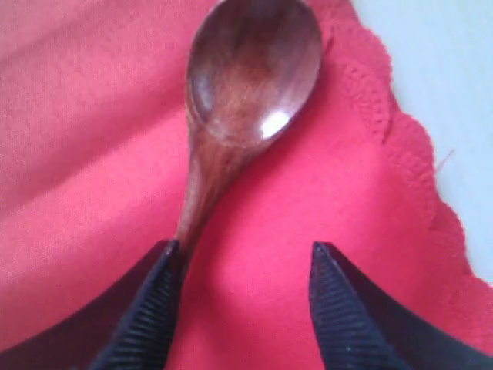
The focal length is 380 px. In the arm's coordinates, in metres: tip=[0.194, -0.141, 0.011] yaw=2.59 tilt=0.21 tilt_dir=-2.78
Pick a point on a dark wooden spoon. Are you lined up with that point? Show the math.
Dark wooden spoon: at (248, 77)
Where the gripper would land: (242, 244)
Error right in the picture ≈ 0.002 m
Error up in the picture ≈ 0.060 m
Picture right, in the arm's axes = (cos(yaw), sin(yaw)) = (cos(2.59), sin(2.59)) = (-0.852, 0.524)
Picture up, in the arm's axes = (-sin(yaw), cos(yaw)) = (-0.524, -0.852)
Move = error right × picture right + error up × picture up = 0.002 × (-0.852, 0.524) + 0.060 × (-0.524, -0.852) = (-0.033, -0.050) m
Goal = tip + move = (0.194, -0.141) + (-0.033, -0.050) = (0.161, -0.191) m
Length of the move = √((-0.033)² + (-0.050)²) = 0.060 m
Lined up (within 0.02 m)? 0.060 ≥ 0.02, so no
